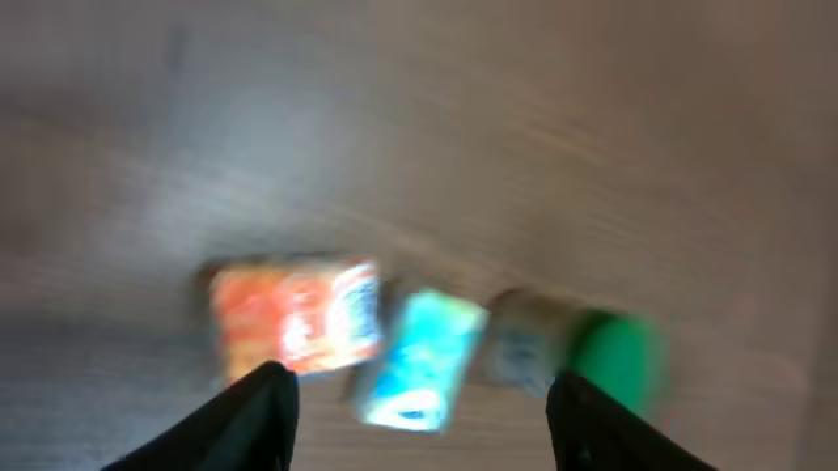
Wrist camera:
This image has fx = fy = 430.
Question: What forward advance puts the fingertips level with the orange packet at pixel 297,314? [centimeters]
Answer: 8.0 centimeters

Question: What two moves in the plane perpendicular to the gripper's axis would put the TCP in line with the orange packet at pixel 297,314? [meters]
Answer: left: 0.053 meters, down: 0.040 meters

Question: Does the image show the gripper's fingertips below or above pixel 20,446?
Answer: above

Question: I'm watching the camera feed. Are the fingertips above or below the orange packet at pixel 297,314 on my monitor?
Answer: below

